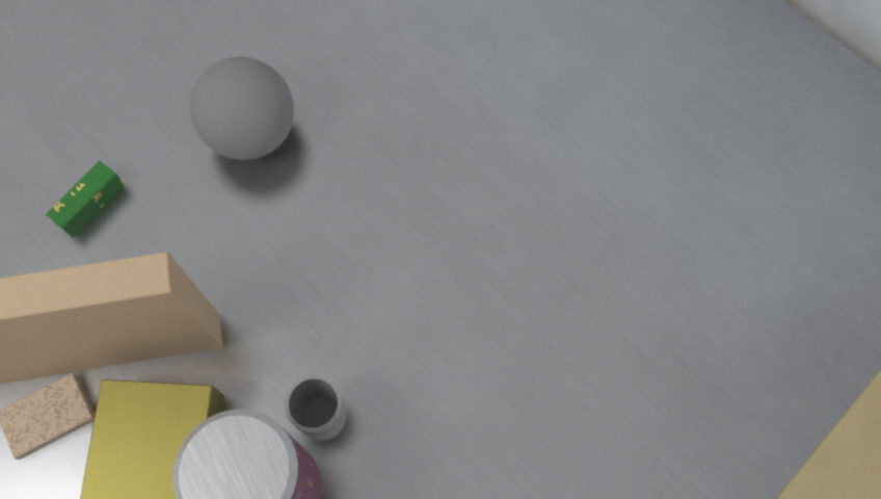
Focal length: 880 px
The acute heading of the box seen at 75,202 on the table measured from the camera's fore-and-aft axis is 35°.
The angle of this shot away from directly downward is 20°.
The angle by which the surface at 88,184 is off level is 0°.
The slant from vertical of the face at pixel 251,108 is 54°.
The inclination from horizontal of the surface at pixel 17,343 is 90°.
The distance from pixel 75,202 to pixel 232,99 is 5.5 in.
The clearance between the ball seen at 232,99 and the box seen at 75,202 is 2.6 in.
